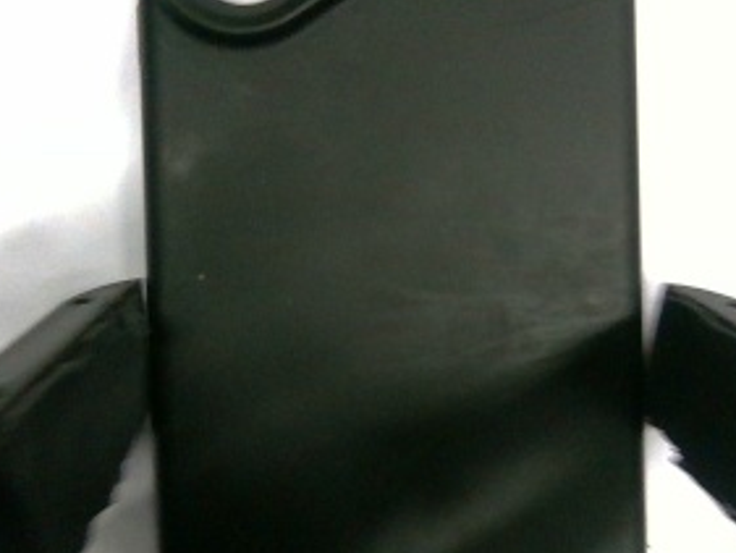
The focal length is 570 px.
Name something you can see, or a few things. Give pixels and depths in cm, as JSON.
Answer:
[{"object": "black phone case", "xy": [394, 239], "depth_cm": 8.1}]

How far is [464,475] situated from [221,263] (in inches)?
1.86

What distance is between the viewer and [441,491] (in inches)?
3.30

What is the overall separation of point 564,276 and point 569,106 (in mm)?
24

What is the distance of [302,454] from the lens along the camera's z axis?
0.082 meters

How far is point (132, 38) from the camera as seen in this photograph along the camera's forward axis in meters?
0.089

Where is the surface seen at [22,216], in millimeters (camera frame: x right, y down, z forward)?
(-58, -10, 92)

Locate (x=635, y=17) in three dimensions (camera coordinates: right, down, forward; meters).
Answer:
(0.040, -0.039, 0.088)

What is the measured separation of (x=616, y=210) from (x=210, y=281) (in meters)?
0.059

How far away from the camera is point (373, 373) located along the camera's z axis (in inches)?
3.22

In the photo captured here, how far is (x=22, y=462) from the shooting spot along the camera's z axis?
5.7 cm

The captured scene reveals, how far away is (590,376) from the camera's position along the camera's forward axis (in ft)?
0.274

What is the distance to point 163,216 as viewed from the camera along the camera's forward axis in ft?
0.262

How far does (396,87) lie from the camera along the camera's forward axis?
0.266 ft
